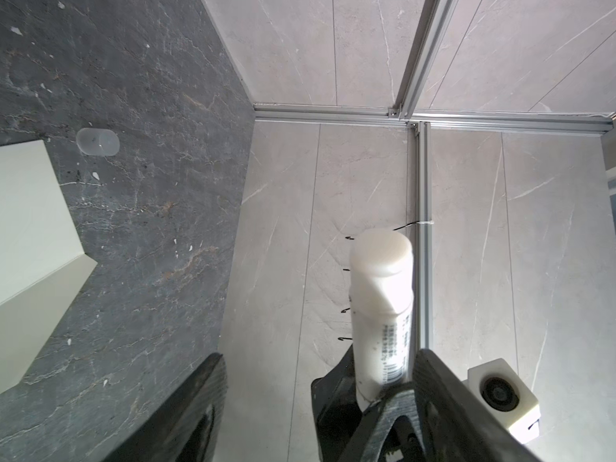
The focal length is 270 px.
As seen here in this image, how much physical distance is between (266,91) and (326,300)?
0.54 m

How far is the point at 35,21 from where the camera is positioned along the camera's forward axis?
22.7 cm

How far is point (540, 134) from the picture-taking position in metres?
0.68

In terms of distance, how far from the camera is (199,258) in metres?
0.51

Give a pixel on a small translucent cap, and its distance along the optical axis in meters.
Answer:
[98,142], 0.270 meters

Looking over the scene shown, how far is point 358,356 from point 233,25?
0.62 m

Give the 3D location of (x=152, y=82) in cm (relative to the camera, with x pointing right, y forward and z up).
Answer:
(-20.9, 36.0, 18.8)

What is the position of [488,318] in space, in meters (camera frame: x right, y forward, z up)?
(0.429, 0.615, -0.194)

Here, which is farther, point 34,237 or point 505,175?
point 505,175

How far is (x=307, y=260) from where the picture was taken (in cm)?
70.0

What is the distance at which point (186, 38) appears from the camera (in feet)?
1.36

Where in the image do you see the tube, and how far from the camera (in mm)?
(381, 305), 93 mm

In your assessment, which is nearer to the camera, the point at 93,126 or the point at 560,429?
the point at 93,126

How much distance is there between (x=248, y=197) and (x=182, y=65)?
0.37 meters

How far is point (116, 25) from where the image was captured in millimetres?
299

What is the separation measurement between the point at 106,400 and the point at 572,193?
1010 millimetres

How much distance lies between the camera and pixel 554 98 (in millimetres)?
605

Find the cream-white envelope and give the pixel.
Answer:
[4, 223]

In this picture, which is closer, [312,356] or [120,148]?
[120,148]

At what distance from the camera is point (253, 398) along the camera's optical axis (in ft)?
2.14
